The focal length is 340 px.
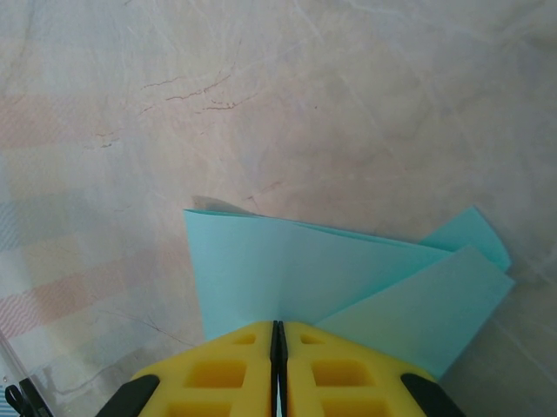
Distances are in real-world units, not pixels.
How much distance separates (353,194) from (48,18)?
15.4 centimetres

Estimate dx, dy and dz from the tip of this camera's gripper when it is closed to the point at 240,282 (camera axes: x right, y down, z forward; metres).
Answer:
(-0.011, -0.014, 0.006)

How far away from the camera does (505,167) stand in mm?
51

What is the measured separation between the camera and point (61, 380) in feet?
1.043

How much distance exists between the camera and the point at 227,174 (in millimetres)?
93

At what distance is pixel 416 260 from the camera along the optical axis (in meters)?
0.063

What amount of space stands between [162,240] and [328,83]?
0.086m

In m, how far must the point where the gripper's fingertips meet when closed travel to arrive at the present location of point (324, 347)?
0.022

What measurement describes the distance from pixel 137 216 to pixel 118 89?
1.87 inches

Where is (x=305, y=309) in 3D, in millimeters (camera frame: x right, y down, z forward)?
(8, 25, 85)

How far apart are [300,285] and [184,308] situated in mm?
62

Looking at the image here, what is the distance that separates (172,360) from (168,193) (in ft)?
0.198

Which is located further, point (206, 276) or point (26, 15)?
point (26, 15)

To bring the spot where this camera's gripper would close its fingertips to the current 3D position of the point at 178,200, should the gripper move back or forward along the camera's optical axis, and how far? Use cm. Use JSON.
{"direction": "forward", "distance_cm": 1.9}

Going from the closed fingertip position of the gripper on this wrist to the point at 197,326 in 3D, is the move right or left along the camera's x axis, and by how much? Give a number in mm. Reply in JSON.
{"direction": "left", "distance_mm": 29}

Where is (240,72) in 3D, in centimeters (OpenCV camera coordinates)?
(-0.8, -3.3, 8.1)

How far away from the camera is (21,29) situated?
0.541 feet

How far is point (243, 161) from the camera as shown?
8.8cm

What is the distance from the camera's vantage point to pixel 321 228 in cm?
7.6

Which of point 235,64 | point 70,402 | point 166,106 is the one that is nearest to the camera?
point 235,64

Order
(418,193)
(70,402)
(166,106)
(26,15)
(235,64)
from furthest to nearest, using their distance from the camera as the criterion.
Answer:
(70,402) → (26,15) → (166,106) → (235,64) → (418,193)

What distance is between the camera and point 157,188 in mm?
118

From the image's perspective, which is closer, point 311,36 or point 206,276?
point 311,36

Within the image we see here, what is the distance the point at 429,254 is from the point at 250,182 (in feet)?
0.150

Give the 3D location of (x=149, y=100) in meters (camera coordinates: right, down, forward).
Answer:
(-0.040, -0.035, 0.109)

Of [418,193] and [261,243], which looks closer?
[418,193]

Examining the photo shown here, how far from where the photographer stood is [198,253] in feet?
0.355
